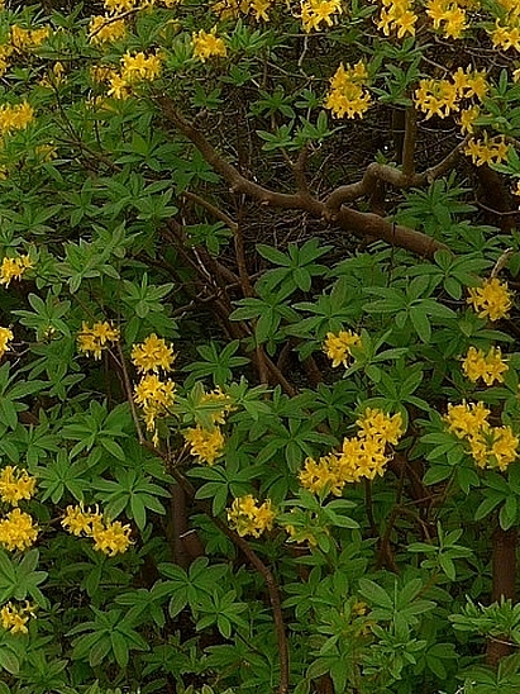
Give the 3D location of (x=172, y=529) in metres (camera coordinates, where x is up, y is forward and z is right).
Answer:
(-0.43, 3.11, -0.20)

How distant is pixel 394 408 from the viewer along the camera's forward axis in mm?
2620

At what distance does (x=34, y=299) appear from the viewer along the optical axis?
2.74 metres

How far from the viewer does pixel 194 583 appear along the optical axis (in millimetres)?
2937

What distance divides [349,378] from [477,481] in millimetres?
432

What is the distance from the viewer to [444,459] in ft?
8.45

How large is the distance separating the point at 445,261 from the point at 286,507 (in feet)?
1.98

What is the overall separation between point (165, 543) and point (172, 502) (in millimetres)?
198

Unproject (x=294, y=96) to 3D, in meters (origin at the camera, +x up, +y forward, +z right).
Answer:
(0.58, 2.94, 0.08)

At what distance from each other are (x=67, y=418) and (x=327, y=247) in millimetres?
680

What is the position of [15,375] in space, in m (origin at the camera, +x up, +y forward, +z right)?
(-0.07, 3.24, -0.60)

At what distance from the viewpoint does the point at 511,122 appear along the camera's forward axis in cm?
233

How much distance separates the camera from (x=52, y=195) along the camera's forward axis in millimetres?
2937

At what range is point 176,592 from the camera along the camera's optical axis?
2927 millimetres

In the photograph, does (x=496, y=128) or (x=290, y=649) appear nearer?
(x=496, y=128)

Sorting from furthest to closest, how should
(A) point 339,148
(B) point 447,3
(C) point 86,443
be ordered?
1. (A) point 339,148
2. (C) point 86,443
3. (B) point 447,3

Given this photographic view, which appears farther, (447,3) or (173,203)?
(173,203)

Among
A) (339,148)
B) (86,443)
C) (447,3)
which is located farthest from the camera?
(339,148)

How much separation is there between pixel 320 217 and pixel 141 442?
626 mm

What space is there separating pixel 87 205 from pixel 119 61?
0.35 metres

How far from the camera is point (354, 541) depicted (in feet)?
9.15

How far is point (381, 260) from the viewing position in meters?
2.82
